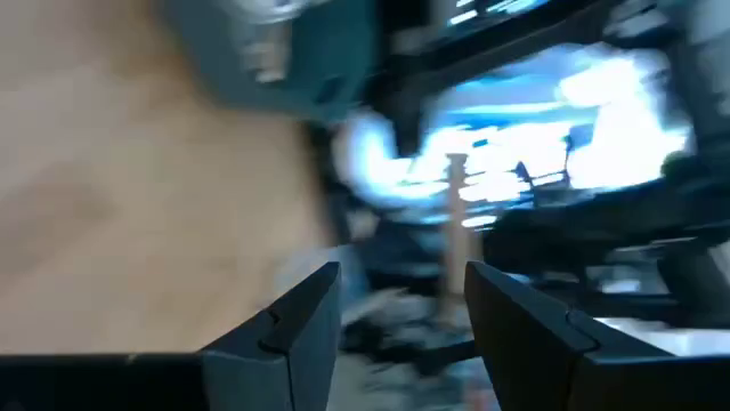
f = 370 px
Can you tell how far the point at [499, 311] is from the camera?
The camera sees the point at [499, 311] at a depth of 83 millimeters.
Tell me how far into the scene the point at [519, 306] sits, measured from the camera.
The estimated depth of the point at [519, 306] from the camera is 75 millimeters.
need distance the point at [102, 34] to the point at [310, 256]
As the crow flies, the point at [102, 34] to the point at [310, 256] is 342 millimeters.
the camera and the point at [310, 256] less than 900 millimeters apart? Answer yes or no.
Yes.
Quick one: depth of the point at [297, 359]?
The camera is separated from the point at [297, 359] by 63 millimeters.
